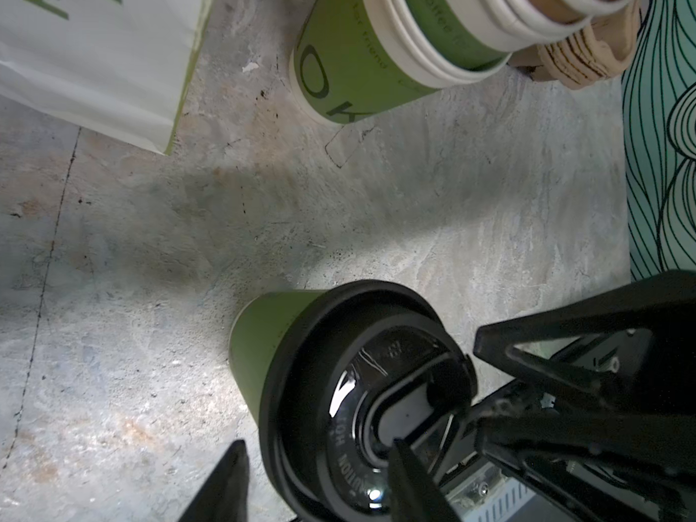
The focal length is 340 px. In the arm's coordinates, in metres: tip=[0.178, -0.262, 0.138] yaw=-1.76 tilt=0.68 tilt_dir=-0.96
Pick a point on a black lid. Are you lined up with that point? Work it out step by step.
Black lid: pixel (365, 401)
Going straight down, the gripper lands at: (299, 432)
Offset right in the image ≈ 0.021 m
Offset up in the image ≈ 0.006 m
Image right, in the arm's axes = (cos(yaw), sin(yaw)) = (cos(-1.76), sin(-1.76)) = (-0.188, -0.982)
Image up, in the arm's axes = (-sin(yaw), cos(yaw)) = (0.982, -0.188)
Move = offset right × image right + offset up × image up = 0.021 × (-0.188, -0.982) + 0.006 × (0.982, -0.188) = (0.002, -0.022) m
Target = tip + move = (0.178, -0.262) + (0.002, -0.022) = (0.180, -0.284) m
Length of the move = √(0.002² + (-0.022)²) = 0.022 m
Lined up (within 0.02 m)? 0.022 ≥ 0.02, so no
